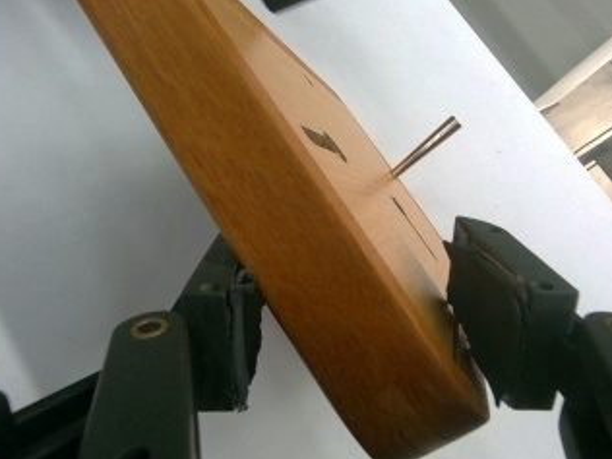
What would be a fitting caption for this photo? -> Wooden object between dark gripper jaws
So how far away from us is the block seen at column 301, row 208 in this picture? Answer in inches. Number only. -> 2.8
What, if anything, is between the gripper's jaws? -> The gripper is holding a brown wooden object with a thin metal pin sticking out of it.
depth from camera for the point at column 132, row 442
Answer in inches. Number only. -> 1.9
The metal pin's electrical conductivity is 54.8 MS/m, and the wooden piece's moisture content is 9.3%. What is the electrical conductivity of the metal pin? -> 54.8 MS/m
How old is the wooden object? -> Can't tell from the photo
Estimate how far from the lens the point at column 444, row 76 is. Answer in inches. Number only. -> 14.0
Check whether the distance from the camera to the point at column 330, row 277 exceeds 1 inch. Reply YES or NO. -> YES
